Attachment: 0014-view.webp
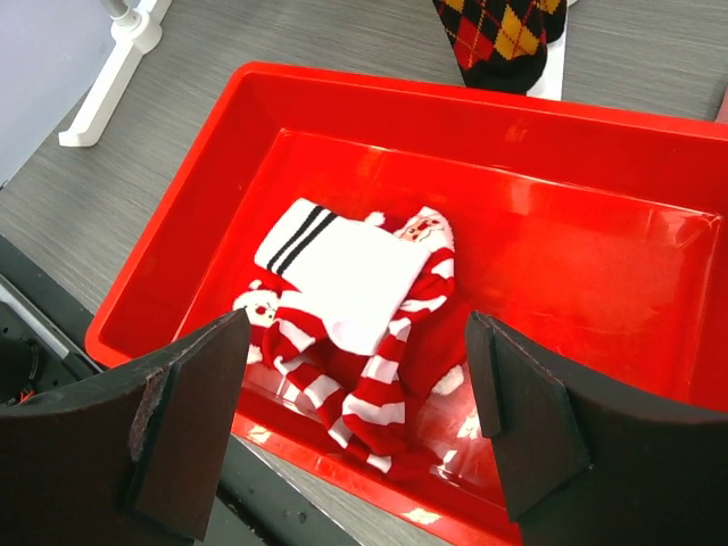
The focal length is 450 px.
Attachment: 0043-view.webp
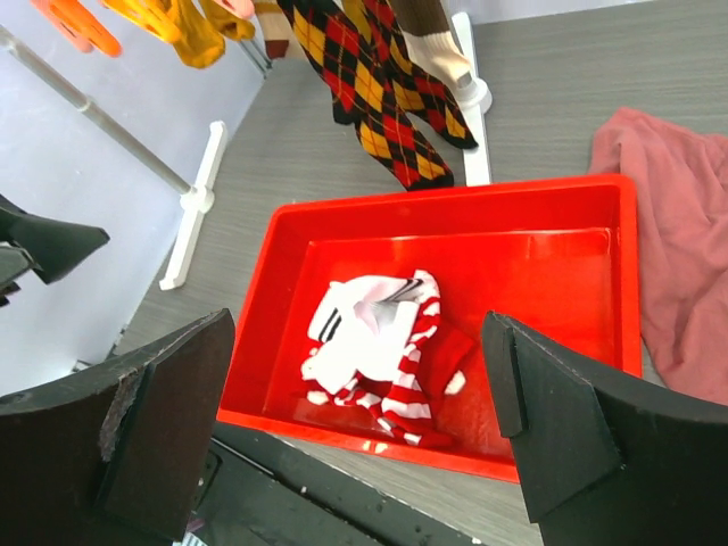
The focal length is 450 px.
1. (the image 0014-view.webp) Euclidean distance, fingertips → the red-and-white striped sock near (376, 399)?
140 mm
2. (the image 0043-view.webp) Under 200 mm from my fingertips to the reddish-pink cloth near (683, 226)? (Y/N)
N
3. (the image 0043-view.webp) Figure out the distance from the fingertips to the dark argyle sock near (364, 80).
355 mm
